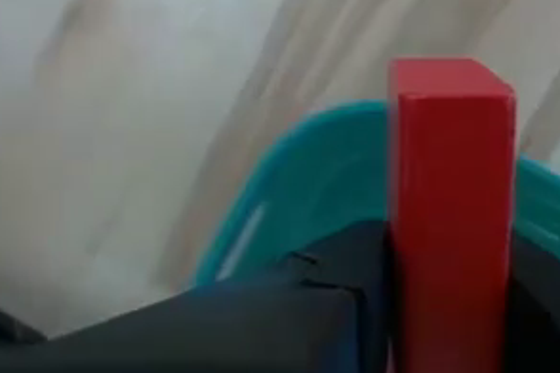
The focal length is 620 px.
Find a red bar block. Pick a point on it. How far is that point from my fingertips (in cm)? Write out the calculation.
Where the fingertips would meet: at (430, 251), depth ≈ 11.0 cm
Red bar block: at (448, 214), depth ≈ 7.9 cm
Forward = object depth - fingertip depth = 7.9 - 11.0 = -3.1 cm
Right of the fingertips ≈ -0.1 cm
Down from the fingertips ≈ -1.0 cm
Straight-line distance = √(forward² + right² + down²) = √((-3.1)² + (-0.1)² + (-1.0)²) = 3.3 cm
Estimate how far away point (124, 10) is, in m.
0.18
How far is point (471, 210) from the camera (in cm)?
7.9
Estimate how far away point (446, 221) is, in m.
0.08
